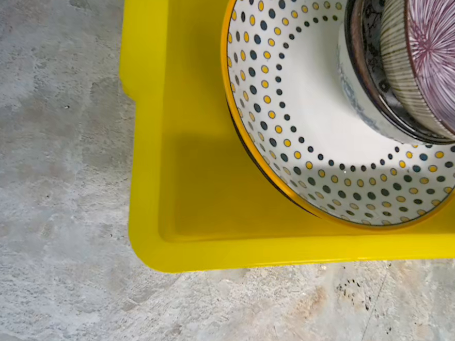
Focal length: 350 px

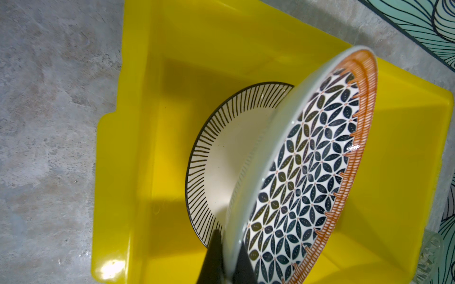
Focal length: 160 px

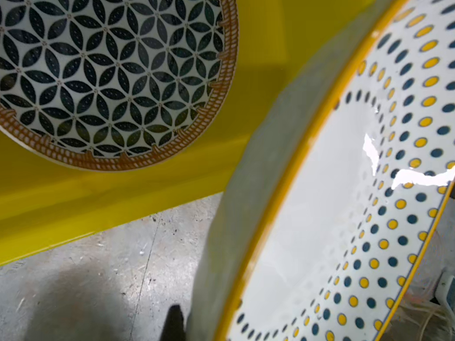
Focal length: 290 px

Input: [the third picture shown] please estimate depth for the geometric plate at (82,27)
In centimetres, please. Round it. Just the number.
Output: 20
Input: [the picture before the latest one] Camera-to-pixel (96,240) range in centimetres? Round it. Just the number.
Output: 9
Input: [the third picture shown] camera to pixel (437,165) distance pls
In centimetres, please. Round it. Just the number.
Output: 19
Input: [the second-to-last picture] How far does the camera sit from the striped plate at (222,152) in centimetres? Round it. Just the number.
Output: 19
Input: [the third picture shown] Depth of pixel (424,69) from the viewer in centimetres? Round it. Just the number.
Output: 15
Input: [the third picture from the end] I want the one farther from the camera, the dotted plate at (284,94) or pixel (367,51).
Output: dotted plate at (284,94)
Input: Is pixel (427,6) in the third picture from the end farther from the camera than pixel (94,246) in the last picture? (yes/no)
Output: No.
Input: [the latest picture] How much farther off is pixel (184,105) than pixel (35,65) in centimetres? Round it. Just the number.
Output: 6
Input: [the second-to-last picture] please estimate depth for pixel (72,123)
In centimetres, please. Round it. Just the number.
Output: 15
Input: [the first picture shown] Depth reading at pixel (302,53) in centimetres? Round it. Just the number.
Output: 25
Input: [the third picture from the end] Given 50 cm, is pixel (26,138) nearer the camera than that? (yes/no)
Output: Yes.
